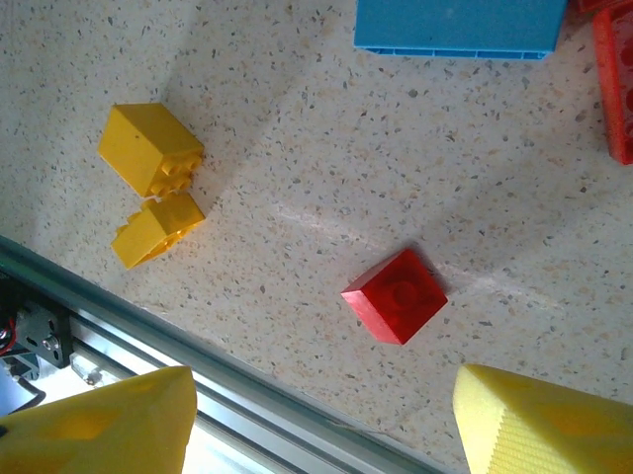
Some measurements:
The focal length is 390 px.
Query: How far away does the point at (351, 99) sit from the point where this was shot?
Result: ~17 cm.
Query: How far away does the point at (604, 34) sit from the point where this was shot?
Result: ~12 cm.
Query: How far away does the point at (454, 111) sit from the point where this was shot?
Result: ~16 cm.
